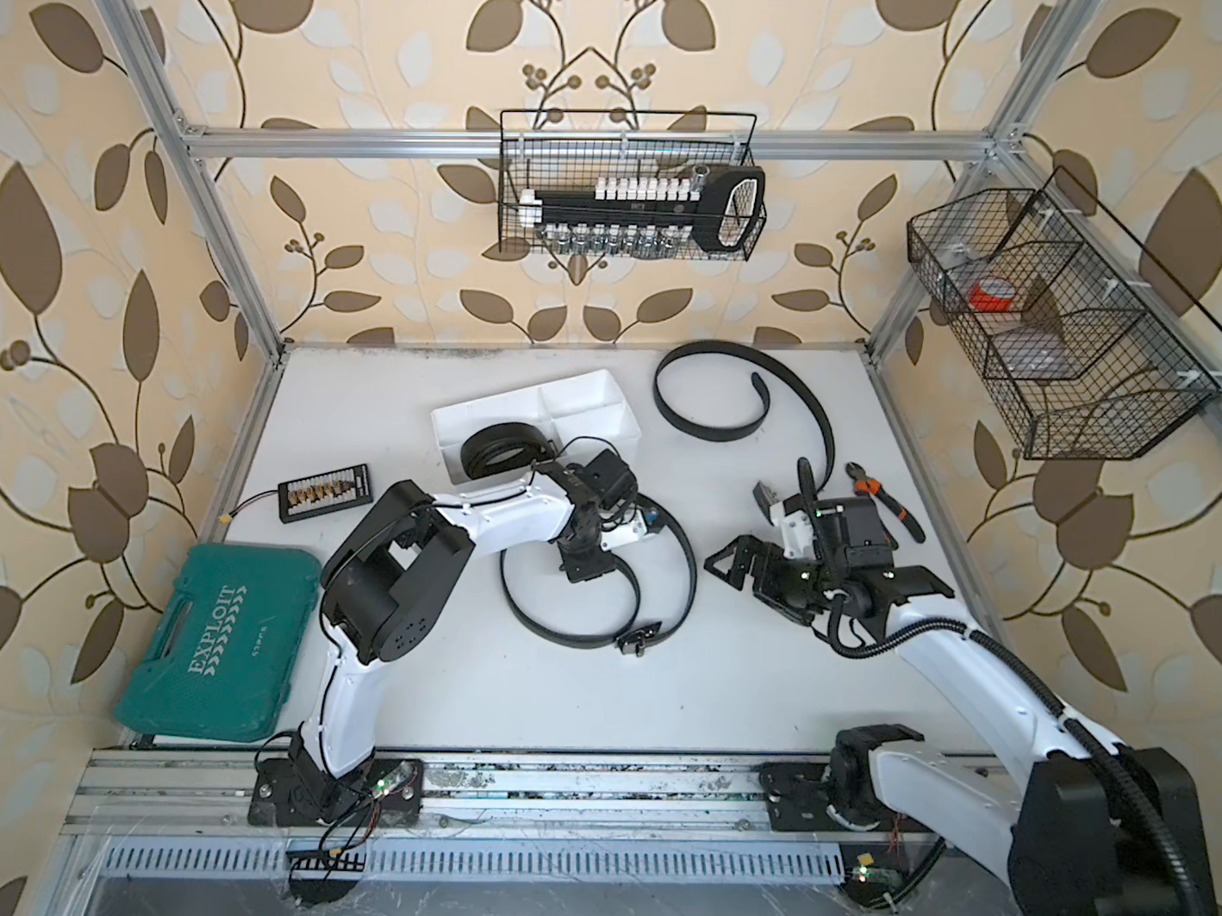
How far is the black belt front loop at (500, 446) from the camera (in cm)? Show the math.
Actual size ~ 13.8 cm
Edges: (459, 461), (542, 432)
Size in pixels = sqrt((542 - 459)**2 + (461 - 432)**2) = 88 px
Focal length ~ 630 px
Depth = focal length * actual size / size in pixels = 630 * 13.8 / 88 = 98.8 cm
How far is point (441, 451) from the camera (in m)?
0.987
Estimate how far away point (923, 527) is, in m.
0.972
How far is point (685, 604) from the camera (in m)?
0.899
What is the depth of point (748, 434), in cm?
110.1
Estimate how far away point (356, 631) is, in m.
0.554
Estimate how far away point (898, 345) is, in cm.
122.0
